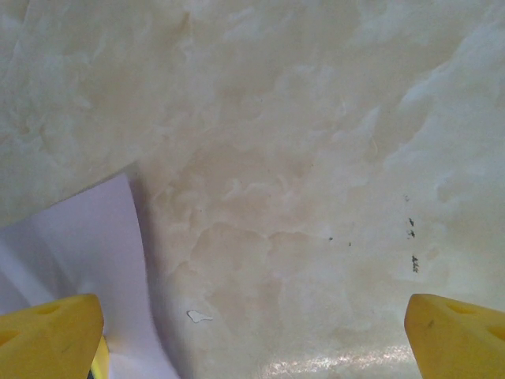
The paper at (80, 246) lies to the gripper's left.
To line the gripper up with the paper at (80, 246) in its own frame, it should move 11.8 cm left and 5.2 cm down.
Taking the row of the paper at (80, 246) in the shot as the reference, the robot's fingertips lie below it.
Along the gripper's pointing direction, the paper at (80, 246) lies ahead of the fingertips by 10.5 cm.
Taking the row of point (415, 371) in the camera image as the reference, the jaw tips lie above it.
